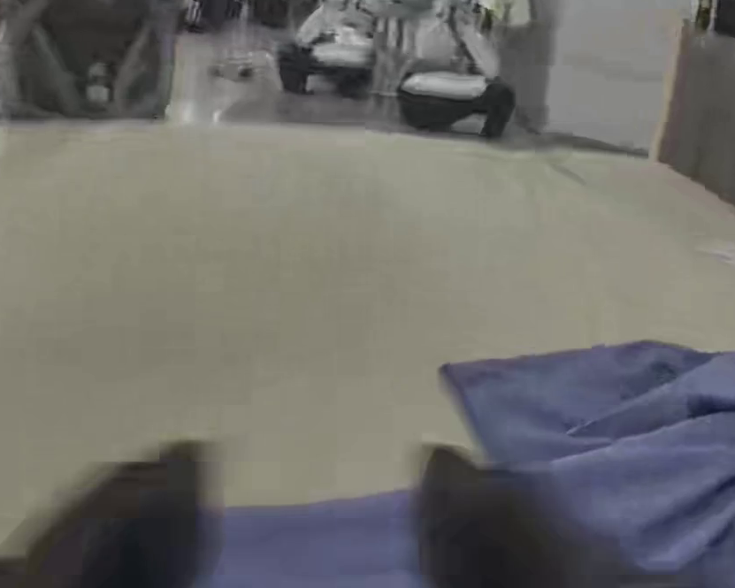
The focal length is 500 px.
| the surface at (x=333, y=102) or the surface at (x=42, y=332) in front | The surface at (x=42, y=332). |
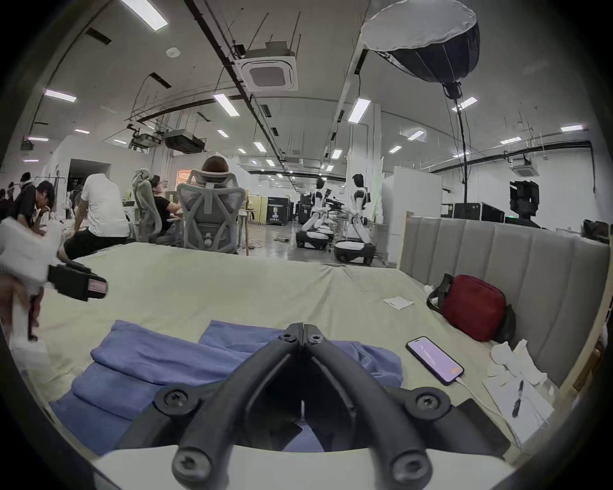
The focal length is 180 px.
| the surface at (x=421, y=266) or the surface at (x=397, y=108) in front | The surface at (x=421, y=266). |
